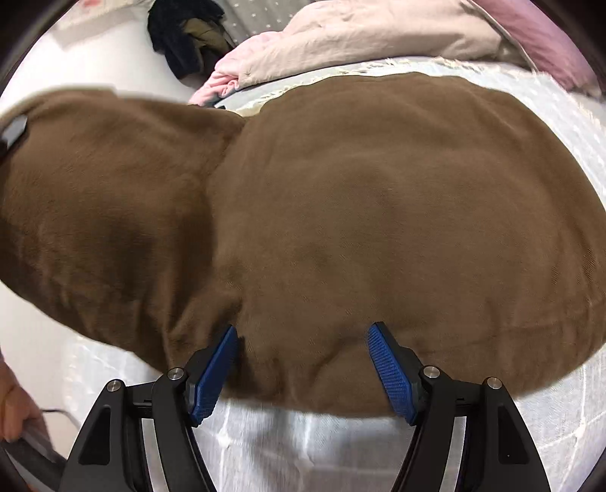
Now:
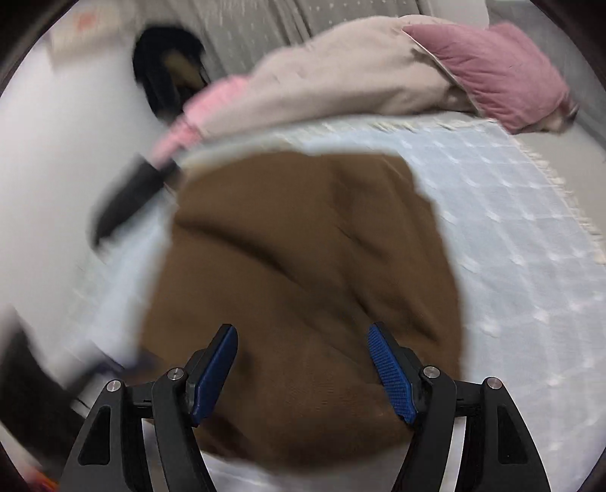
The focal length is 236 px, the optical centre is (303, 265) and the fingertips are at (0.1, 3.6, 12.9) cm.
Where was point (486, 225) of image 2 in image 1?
[576, 161]
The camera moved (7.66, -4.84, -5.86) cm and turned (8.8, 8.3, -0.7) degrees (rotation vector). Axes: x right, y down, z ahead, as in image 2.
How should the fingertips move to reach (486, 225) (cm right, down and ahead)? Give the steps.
Same point in image 1: (576, 161)
Lens distortion: too large to triangulate
Estimated depth ≈ 22.5 cm
Right of the camera ≈ 22.7 cm
Down from the camera ≈ -5.0 cm
Offset = (right, down, depth) − fingertips = (22.7, -5.0, 22.5) − (0.1, 3.6, 12.9) = (22.6, -8.6, 9.6) cm
Is that point where the fingertips would close? no
